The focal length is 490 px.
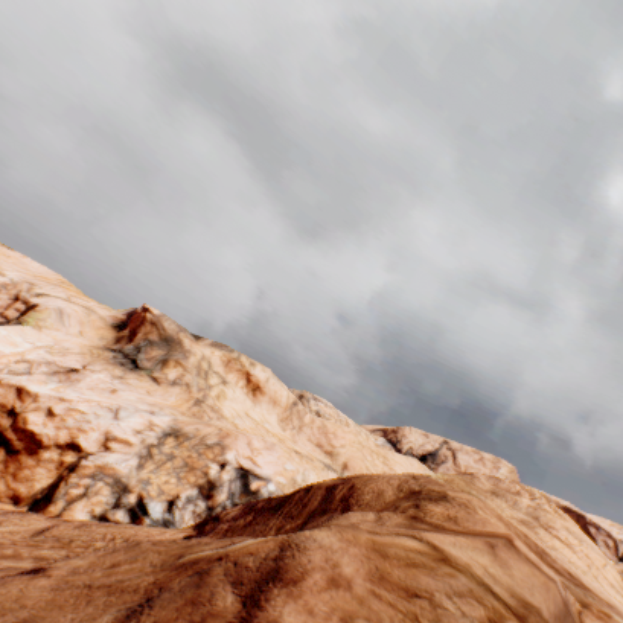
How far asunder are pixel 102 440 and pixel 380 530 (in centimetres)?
2014

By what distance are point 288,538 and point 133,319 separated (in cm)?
3581

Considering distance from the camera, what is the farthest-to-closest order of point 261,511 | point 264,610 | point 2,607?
point 261,511 → point 2,607 → point 264,610

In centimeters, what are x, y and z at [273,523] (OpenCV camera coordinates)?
(-80, 474, 1089)

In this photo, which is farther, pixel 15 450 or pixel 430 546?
pixel 15 450

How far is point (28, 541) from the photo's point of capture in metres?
8.97

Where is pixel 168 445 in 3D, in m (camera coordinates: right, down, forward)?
(-7.17, 6.91, 25.30)

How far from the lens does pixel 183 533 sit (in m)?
11.8

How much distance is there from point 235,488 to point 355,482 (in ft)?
47.5

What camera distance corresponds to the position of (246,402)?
39.4m

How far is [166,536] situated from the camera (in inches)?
446

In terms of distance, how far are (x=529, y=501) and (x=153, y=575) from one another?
12299 millimetres

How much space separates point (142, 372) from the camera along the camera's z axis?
34902 mm

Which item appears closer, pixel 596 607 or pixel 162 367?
pixel 596 607

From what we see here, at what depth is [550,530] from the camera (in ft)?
42.5

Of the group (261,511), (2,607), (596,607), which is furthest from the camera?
(261,511)

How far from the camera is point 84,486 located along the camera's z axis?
878 inches

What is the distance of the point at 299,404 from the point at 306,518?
3327 centimetres

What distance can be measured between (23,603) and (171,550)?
6.48ft

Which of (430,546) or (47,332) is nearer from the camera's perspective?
(430,546)

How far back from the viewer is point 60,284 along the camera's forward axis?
41130mm

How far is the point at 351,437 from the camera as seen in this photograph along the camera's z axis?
42.6 m

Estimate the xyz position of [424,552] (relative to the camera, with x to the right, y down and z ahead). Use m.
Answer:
(1.57, 3.32, 6.58)
